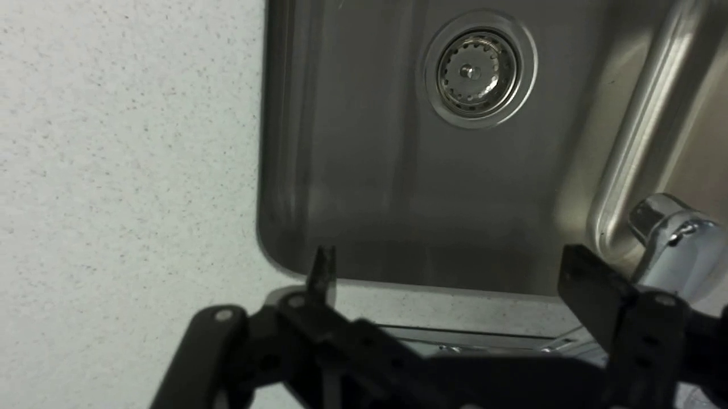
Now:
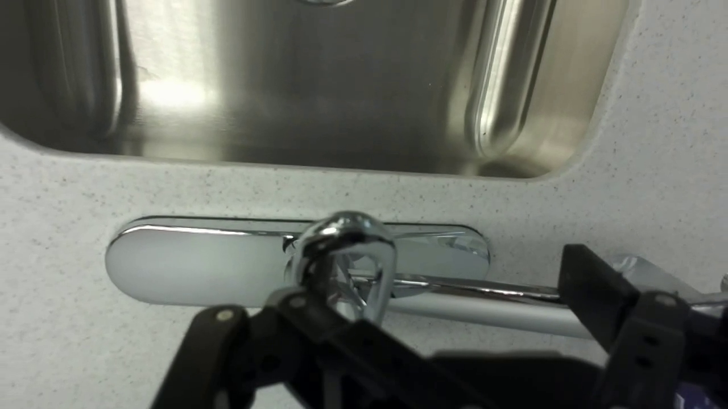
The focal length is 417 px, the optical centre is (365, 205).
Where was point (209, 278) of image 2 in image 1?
hidden
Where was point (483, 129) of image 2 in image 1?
[603, 230]
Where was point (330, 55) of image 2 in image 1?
[474, 163]
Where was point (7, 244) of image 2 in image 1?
hidden
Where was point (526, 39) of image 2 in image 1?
[656, 162]
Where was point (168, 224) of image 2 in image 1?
hidden
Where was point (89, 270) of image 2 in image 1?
hidden
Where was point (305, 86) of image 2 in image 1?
[449, 187]
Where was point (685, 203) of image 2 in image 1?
out of view
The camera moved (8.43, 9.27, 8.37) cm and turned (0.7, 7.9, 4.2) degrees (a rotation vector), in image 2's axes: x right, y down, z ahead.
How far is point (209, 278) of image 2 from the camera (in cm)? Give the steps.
In image 1: hidden, so can't triangulate
Depth by eye ≈ 26.4 cm
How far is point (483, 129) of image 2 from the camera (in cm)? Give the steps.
In image 1: (603, 230)
Lens distortion: small
Without the rotation = (603, 230) rotated by (-0.7, -7.9, -4.2) degrees = (533, 219)
Parallax in y = 219 − 129 = 90 px
Pixels from centre = 219 − 205 = 14 px
Depth = (focal length × move down − pixels from centre × move ahead) / parallax = (417 × 9.27 − 14 × 8.37) / 90 = (3865.59 − 117.18) / 90 = 3748.41 / 90 = 41.6 cm
